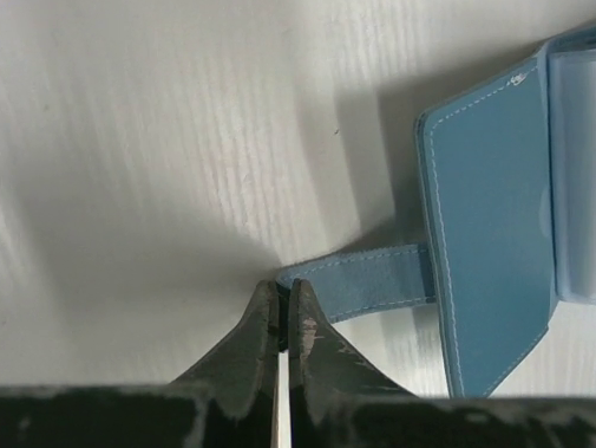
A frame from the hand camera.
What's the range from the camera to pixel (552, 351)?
approx. 0.225 m
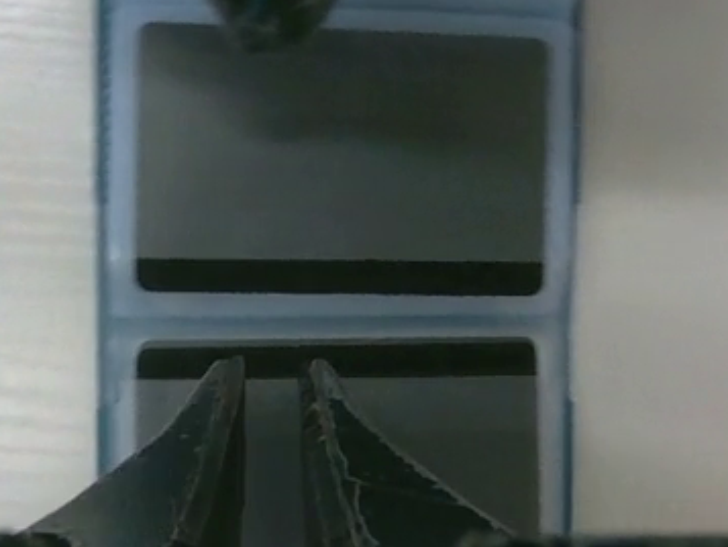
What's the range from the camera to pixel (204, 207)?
approx. 0.178 m
